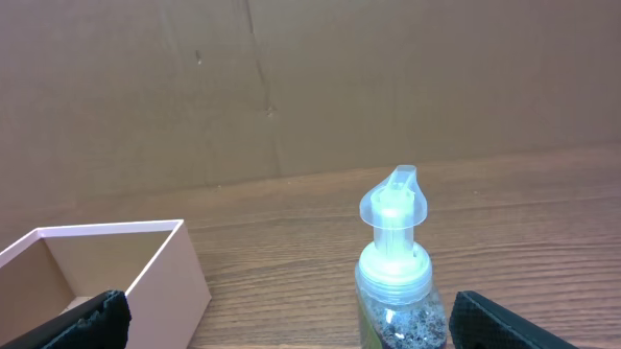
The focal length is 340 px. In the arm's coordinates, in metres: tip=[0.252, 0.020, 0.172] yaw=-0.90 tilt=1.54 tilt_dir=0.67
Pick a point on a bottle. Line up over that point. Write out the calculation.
Bottle: pixel (400, 312)
Where the gripper would land: below the image
Offset right in the image ~ 0.051 m
Offset up in the image ~ 0.069 m
Image right, in the arm's axes = (cos(yaw), sin(yaw)) = (cos(-0.90), sin(-0.90)) = (0.622, -0.783)
Image up, in the arm's axes = (-sin(yaw), cos(yaw)) = (0.783, 0.622)
Move = offset right * image right + offset up * image up = 0.051 * (0.622, -0.783) + 0.069 * (0.783, 0.622) = (0.086, 0.003) m
New position = tip + move = (0.252, 0.020) + (0.086, 0.003) = (0.338, 0.023) m
Distance to move = sqrt(0.086**2 + 0.003**2) = 0.086 m
Lined up already (within 0.02 m)? 0.086 >= 0.02, so no
